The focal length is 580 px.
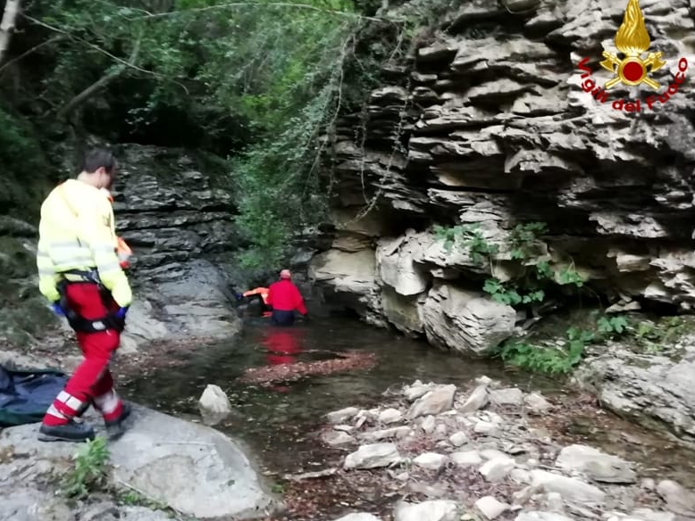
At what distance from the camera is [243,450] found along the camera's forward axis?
4.63 meters

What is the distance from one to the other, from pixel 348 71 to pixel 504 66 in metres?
2.87

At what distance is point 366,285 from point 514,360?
4113 millimetres

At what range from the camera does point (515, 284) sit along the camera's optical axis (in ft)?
25.9

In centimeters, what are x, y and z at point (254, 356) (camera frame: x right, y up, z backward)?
(-135, -138, -830)

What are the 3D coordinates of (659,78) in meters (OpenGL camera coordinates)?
(3.16, 1.85, -5.89)

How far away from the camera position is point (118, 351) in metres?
7.99

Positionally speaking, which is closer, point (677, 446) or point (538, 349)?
point (677, 446)

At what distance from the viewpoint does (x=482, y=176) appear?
806cm

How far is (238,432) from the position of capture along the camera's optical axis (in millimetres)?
5048

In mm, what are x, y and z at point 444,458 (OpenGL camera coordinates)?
(712, -1465, -4324)

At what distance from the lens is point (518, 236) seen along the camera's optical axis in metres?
7.72

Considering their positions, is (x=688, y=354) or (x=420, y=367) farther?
(x=420, y=367)

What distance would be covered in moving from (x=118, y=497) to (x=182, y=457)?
0.56 meters

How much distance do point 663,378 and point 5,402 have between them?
5495 mm

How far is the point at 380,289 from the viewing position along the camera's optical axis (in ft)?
34.7

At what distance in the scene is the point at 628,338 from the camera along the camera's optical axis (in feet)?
21.9

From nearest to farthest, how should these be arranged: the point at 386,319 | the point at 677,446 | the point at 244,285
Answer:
the point at 677,446, the point at 386,319, the point at 244,285

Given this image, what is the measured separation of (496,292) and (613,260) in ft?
4.80

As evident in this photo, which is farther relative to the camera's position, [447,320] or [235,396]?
[447,320]

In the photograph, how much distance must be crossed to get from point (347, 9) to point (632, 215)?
6.14 metres

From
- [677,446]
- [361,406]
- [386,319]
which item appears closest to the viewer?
[677,446]

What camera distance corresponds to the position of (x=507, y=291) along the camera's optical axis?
7.83 meters
